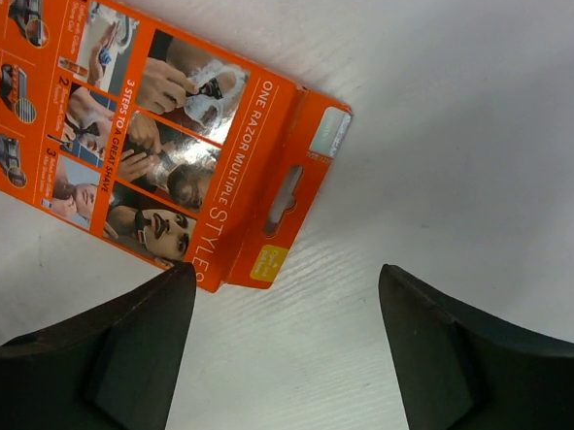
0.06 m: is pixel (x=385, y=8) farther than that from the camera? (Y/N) Y
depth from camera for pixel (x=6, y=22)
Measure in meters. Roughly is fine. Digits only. 0.15
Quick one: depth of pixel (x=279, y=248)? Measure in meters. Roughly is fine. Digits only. 0.18
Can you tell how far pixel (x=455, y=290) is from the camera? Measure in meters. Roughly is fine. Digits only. 0.18
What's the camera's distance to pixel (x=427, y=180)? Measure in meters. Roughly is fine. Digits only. 0.16
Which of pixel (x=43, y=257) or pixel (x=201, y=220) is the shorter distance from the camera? pixel (x=201, y=220)
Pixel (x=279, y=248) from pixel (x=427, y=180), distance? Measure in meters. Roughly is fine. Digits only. 0.07
